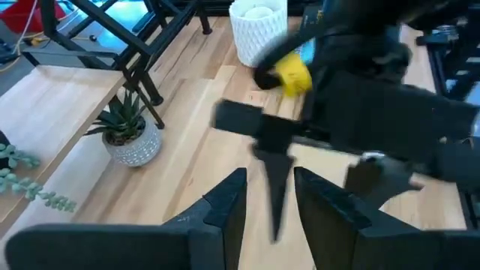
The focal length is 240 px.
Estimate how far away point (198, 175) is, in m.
0.440
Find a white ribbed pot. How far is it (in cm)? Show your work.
Pixel: (133, 154)
Endpoints: (110, 154), (161, 134)
Apparent size = √((161 − 110)² + (154 − 134)²) = 55 px
Physical size ≈ 9.7 cm
Depth = focal length × physical size / apparent size = 240 × 9.7 / 55 = 42.3 cm
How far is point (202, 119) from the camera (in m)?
0.522
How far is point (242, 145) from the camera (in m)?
0.470
